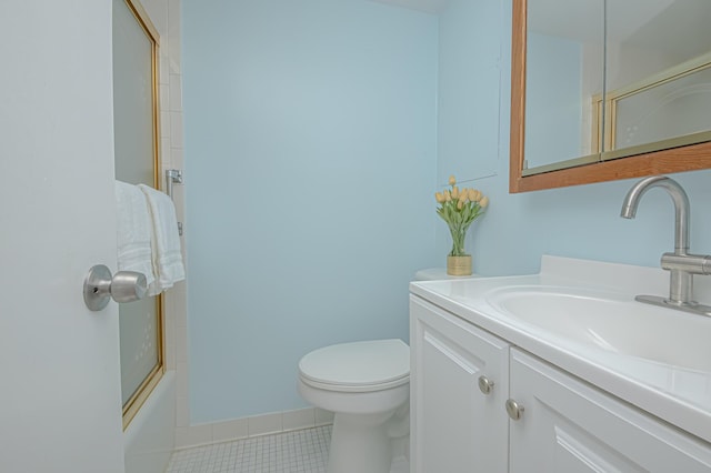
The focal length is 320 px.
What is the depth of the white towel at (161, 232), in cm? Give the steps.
Opposite edges: (149, 186), (161, 292)
Physical span ≈ 36.2 cm
Span in pixels = √((161 − 149)² + (292 − 186)²) = 107 px
Distance = focal length × physical span / span in pixels = 320 × 36.2 / 107 = 108.3 cm
